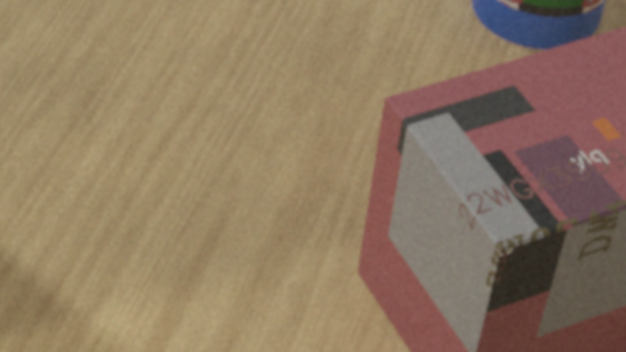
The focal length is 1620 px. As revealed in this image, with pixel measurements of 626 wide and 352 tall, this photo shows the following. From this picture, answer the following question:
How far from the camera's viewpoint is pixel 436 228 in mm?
442

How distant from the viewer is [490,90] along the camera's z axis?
0.453 m

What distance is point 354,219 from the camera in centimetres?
51.7

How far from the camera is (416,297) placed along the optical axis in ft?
1.531

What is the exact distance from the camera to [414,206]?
0.451 m

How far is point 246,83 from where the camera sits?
1.828 feet

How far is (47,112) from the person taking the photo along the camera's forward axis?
53.9cm

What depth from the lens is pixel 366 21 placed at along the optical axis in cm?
58.5
